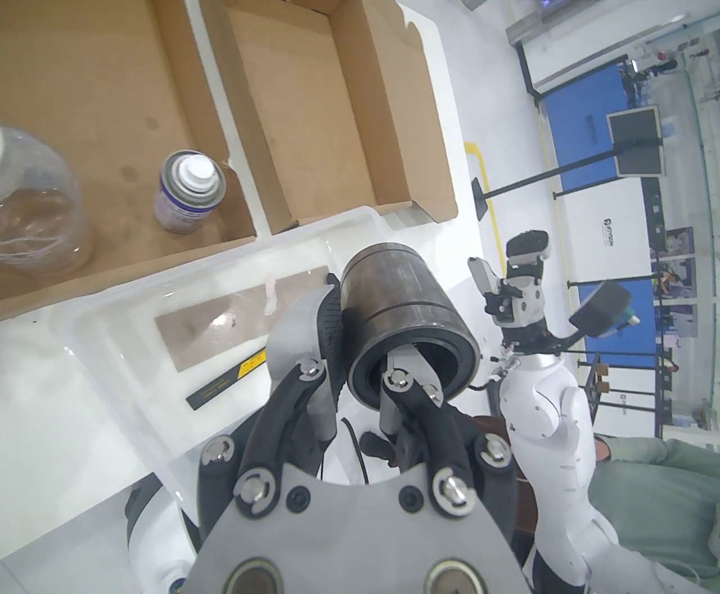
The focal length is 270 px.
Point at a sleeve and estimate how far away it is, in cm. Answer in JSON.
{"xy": [398, 303], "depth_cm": 11.3}
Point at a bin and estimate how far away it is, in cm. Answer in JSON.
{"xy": [196, 264], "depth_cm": 19.6}
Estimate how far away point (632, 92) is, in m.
2.838
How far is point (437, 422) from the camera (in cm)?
7.7
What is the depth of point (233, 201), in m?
0.263
